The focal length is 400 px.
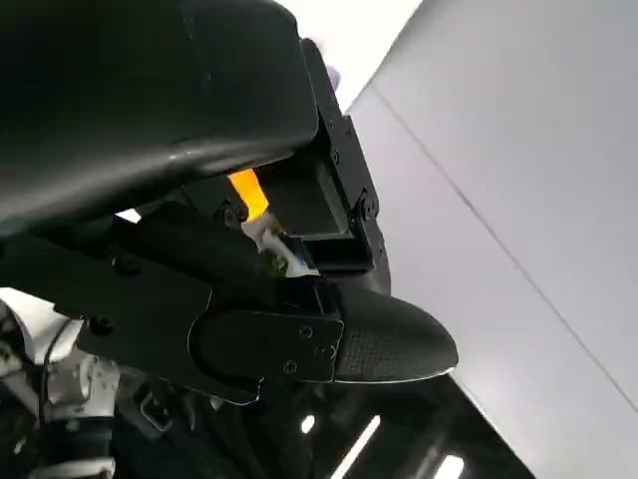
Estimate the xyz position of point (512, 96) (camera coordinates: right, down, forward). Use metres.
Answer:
(0.225, -0.174, 0.465)

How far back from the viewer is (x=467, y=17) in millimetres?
457

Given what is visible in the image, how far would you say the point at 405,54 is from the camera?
534mm

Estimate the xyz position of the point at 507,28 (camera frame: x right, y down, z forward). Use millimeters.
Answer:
(206, -239, 435)

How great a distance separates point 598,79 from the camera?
404mm

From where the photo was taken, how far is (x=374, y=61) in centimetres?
53.7

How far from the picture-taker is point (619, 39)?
37.9cm

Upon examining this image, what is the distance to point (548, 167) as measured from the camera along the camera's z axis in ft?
1.563

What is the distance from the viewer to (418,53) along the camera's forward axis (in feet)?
1.706

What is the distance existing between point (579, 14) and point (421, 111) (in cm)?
21.0

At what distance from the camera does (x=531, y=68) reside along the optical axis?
438mm

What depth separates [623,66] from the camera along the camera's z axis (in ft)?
1.270

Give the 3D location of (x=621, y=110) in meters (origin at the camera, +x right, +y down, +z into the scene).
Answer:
(0.310, -0.137, 0.405)
